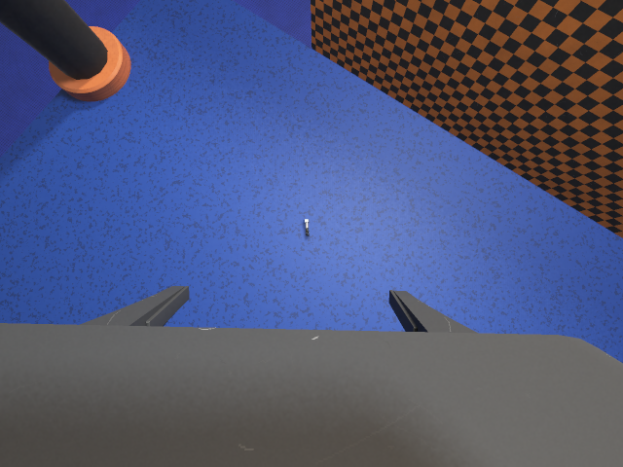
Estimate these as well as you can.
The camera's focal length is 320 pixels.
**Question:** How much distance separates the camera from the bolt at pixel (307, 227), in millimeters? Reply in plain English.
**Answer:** Estimated at 352 mm.

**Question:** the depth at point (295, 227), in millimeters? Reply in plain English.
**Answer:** It's 358 mm away.

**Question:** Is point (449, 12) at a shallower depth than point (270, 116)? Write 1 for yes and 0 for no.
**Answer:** 0

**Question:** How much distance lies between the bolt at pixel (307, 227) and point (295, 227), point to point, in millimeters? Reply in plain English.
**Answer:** approx 14 mm

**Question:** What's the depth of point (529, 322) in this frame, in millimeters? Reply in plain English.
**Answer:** About 336 mm.

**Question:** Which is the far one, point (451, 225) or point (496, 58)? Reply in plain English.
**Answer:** Point (496, 58) lies farther out.

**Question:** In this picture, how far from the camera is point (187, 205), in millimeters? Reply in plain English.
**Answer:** Around 365 mm.

